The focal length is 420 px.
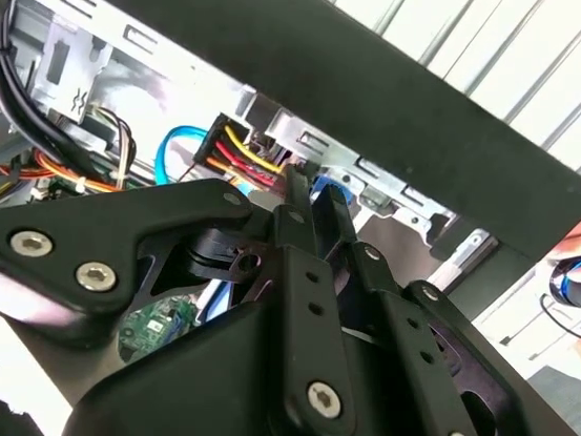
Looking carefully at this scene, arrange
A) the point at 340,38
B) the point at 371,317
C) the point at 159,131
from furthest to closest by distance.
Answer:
the point at 159,131 → the point at 340,38 → the point at 371,317

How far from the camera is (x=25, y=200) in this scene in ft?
1.159

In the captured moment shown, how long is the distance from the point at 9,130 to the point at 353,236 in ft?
0.801

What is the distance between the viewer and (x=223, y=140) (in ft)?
0.565

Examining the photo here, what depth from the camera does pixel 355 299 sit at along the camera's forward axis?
0.111 metres

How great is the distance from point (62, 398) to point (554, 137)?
1.197 feet

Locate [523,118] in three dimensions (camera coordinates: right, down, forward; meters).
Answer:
(0.176, -0.075, 0.317)

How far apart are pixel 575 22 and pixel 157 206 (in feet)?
1.059

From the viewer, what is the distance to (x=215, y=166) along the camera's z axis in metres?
0.174

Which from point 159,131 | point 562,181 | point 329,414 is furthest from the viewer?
point 159,131

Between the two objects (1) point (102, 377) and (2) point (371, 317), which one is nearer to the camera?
(1) point (102, 377)

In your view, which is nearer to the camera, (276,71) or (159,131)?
(276,71)

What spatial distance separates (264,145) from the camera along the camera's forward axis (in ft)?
0.546

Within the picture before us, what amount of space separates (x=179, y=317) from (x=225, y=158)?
25.6 cm

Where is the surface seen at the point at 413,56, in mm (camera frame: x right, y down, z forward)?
(87, -115, 298)

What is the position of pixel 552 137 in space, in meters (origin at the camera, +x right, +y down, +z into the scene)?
(0.201, -0.062, 0.323)

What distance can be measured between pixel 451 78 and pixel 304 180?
8.18 inches

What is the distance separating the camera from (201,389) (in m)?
0.064

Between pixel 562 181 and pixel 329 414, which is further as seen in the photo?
pixel 562 181

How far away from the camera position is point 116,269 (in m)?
0.072

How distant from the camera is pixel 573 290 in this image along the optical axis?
0.353 meters

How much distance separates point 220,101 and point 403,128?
0.215 ft

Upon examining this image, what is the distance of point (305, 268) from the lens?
94mm
